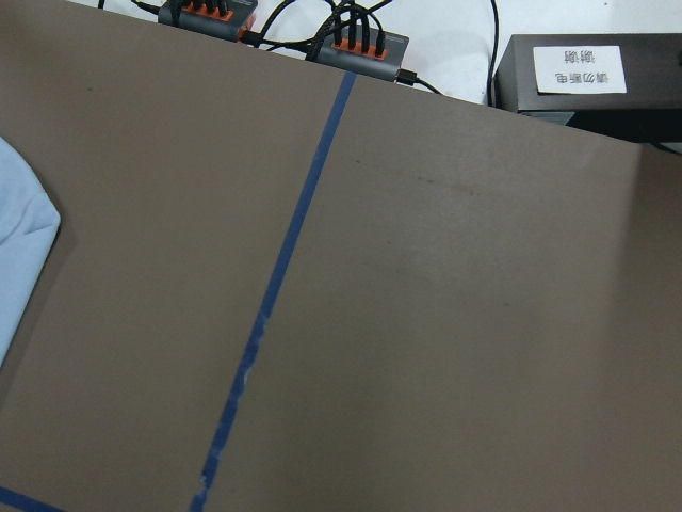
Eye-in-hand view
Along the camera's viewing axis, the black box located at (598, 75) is 453 mm out.
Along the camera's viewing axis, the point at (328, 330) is 376 mm out.
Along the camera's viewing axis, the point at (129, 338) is 381 mm out.
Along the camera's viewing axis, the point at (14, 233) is 404 mm out.
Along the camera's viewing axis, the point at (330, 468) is 353 mm out.
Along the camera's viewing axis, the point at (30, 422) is 368 mm out.
